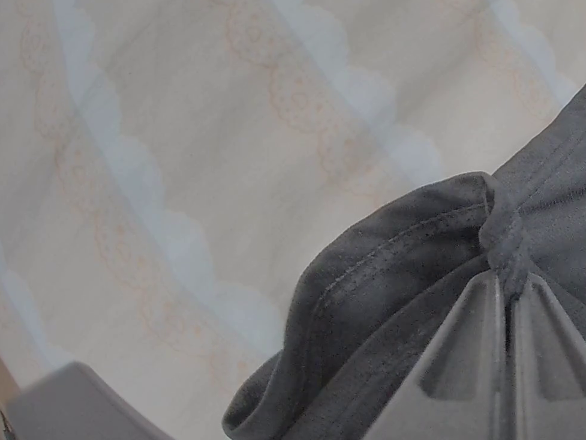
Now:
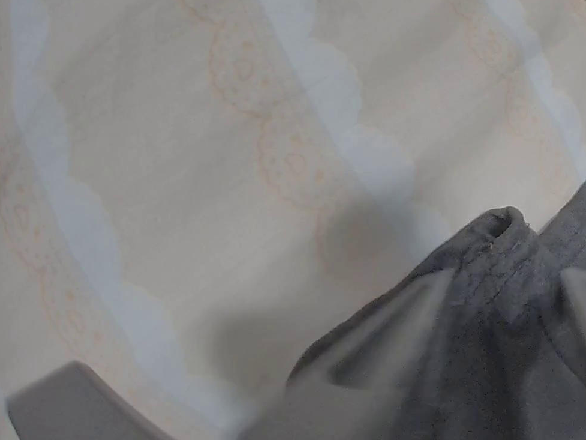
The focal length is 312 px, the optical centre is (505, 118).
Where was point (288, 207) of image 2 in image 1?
[295, 133]
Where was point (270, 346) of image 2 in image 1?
[285, 251]
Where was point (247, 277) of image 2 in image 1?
[265, 192]
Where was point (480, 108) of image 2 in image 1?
[451, 45]
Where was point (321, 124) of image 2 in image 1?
[317, 67]
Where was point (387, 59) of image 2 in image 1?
[366, 12]
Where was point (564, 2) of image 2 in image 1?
out of view
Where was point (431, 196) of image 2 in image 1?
[414, 118]
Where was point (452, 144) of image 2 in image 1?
[429, 74]
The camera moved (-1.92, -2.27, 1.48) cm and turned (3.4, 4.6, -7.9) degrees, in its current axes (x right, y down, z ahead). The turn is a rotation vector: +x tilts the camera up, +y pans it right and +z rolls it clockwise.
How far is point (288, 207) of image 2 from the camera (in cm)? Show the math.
In image 1: (295, 133)
Lens distortion: too large to triangulate
Depth ≈ 6.8 cm
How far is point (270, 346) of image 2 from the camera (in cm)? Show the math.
In image 1: (285, 251)
Lens distortion: too large to triangulate
Depth ≈ 5.7 cm
